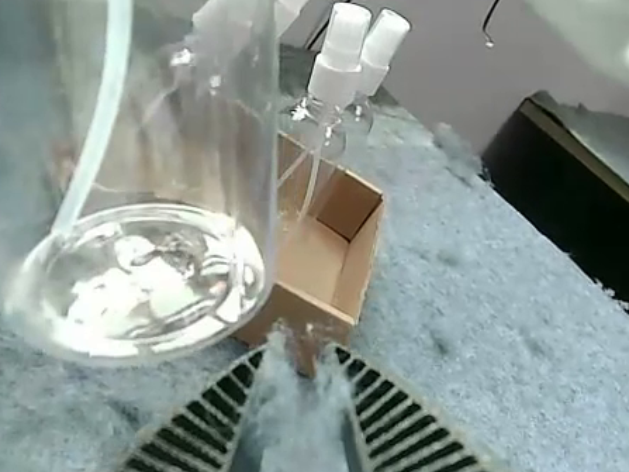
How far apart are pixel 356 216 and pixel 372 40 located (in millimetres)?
120

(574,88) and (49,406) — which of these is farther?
(574,88)

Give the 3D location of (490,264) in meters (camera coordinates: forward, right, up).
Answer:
(0.531, 0.147, -0.024)

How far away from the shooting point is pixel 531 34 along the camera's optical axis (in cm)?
99.1

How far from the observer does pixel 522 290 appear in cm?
52.3

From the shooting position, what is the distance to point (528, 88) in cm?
110.8

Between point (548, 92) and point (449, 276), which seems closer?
point (449, 276)

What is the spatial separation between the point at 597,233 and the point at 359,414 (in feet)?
4.380

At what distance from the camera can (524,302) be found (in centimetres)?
50.7

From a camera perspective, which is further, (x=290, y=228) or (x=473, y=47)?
(x=473, y=47)

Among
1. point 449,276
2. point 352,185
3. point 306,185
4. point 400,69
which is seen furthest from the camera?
point 400,69

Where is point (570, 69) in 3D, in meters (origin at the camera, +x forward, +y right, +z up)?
(1.172, 0.465, 0.300)

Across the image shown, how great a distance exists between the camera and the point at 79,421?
0.766 ft

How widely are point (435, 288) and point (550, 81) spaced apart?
32.83 inches

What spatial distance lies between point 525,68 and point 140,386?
96.2 cm

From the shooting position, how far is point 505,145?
1.230 m

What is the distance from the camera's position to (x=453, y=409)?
13.87 inches

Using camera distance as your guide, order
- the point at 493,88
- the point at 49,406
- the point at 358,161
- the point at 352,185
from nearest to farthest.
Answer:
the point at 49,406
the point at 352,185
the point at 358,161
the point at 493,88

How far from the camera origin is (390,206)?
0.522 m

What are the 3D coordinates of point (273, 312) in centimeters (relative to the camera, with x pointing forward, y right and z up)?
(29.4, -1.9, -3.5)

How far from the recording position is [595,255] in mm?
1316

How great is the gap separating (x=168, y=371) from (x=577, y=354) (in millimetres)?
337

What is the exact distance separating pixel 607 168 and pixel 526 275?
0.654 m
